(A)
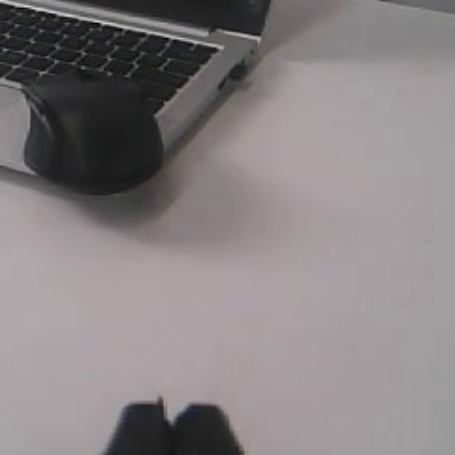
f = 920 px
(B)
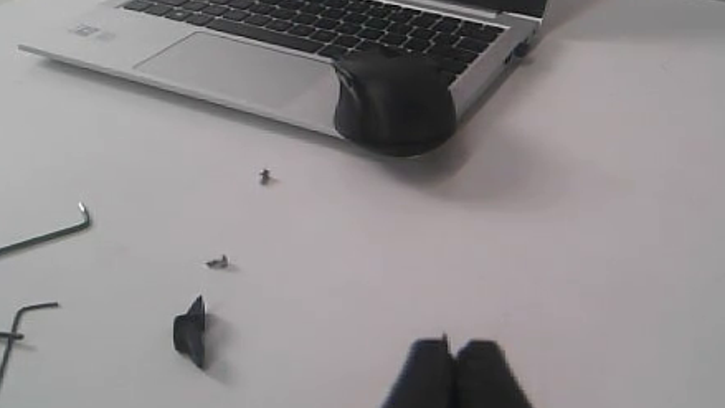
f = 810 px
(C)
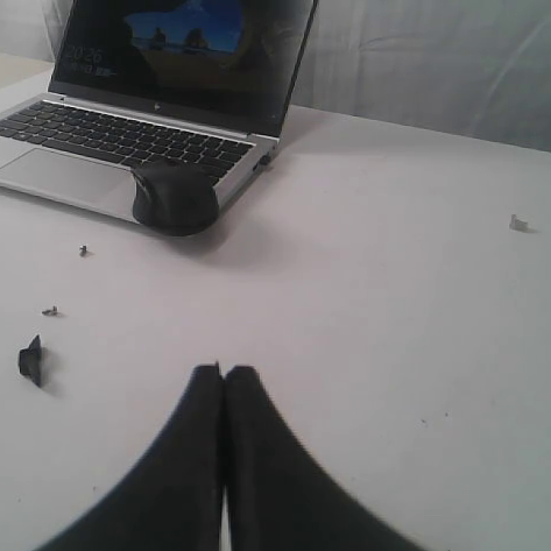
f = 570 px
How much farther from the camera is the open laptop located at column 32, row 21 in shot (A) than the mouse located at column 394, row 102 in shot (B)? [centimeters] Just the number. 17.8
